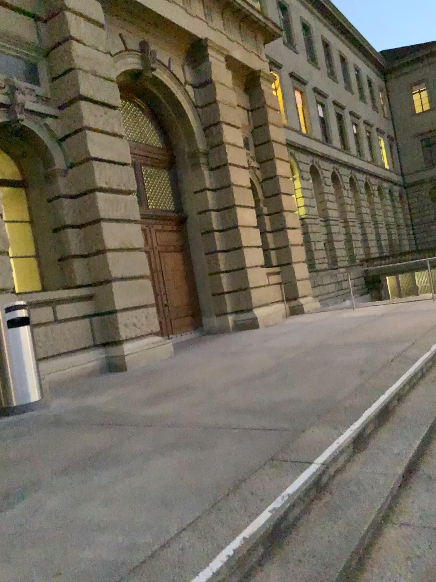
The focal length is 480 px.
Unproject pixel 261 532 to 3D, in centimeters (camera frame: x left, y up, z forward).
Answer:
(-19, -105, 205)

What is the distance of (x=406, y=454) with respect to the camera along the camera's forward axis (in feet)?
9.65

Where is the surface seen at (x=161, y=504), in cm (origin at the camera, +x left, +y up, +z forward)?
(28, -110, 241)

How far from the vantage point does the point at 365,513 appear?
2295 mm

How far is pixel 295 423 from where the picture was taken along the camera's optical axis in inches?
134

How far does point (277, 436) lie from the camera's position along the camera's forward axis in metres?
3.19

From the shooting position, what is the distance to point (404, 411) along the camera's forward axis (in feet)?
12.1

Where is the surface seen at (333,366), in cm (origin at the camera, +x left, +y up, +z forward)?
(-119, -82, 491)

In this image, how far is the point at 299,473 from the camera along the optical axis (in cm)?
254

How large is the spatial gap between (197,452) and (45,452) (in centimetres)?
131

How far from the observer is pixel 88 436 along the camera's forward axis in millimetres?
3941

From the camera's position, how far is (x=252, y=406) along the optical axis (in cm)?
404

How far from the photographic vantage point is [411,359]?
187 inches

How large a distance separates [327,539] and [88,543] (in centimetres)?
105
